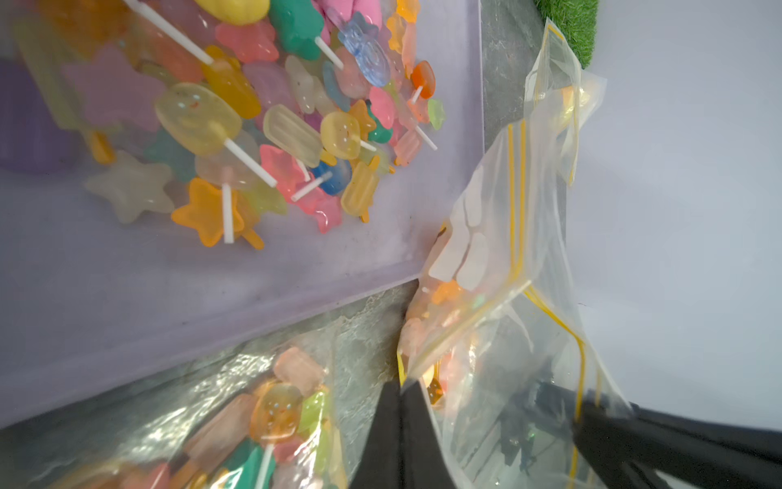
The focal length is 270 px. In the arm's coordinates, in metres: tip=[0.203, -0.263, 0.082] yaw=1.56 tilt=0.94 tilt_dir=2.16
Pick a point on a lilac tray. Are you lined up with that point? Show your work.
Lilac tray: pixel (120, 299)
Spot straight below the gripper: (300, 350)
Offset right in the picture ≈ -0.064 m
Offset up in the picture ≈ 0.032 m
Picture right, in the arm's axes = (cos(yaw), sin(yaw)) = (cos(1.56), sin(1.56)) = (0.011, 1.000)
Picture up, in the arm's axes = (-sin(yaw), cos(yaw)) = (-1.000, 0.011)
Move = offset right * picture right + offset up * picture up = -0.064 * (0.011, 1.000) + 0.032 * (-1.000, 0.011) = (-0.033, -0.064) m
Target = tip + move = (0.203, -0.263) + (-0.033, -0.064) = (0.170, -0.327) m
Distance to move = sqrt((-0.033)^2 + (-0.064)^2) = 0.072 m
Lined up (within 0.02 m)? 0.072 >= 0.02, so no
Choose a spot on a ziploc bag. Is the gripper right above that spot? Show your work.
Ziploc bag: pixel (253, 418)
Spot straight below the gripper: (300, 350)
Offset right in the picture ≈ -0.024 m
Offset up in the picture ≈ -0.020 m
Picture right, in the arm's axes = (cos(yaw), sin(yaw)) = (cos(1.56), sin(1.56)) = (0.011, 1.000)
Picture up, in the arm's axes = (-sin(yaw), cos(yaw)) = (-1.000, 0.011)
Move = offset right * picture right + offset up * picture up = -0.024 * (0.011, 1.000) + (-0.020) * (-1.000, 0.011) = (0.020, -0.024) m
Target = tip + move = (0.203, -0.263) + (0.020, -0.024) = (0.223, -0.287) m
Distance to move = sqrt(0.020^2 + (-0.024)^2) = 0.031 m
Lined up (within 0.02 m)? 0.031 >= 0.02, so no
